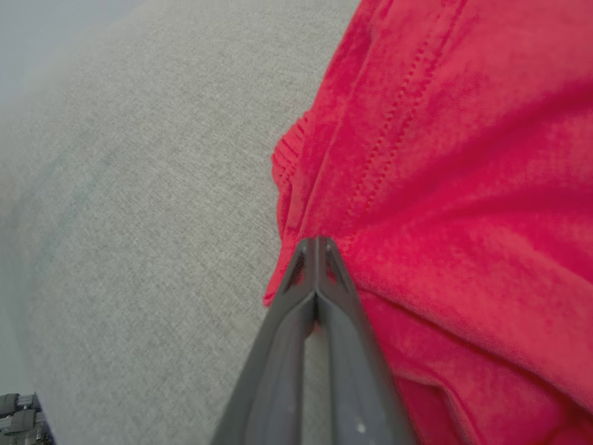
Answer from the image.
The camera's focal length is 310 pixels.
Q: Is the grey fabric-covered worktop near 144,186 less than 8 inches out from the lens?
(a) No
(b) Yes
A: b
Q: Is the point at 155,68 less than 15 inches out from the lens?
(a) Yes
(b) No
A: a
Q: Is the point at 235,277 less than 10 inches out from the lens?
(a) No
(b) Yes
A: b
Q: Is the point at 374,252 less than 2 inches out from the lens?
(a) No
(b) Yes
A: a
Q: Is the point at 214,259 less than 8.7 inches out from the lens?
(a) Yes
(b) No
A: a
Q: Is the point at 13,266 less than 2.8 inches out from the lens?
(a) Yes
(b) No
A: b
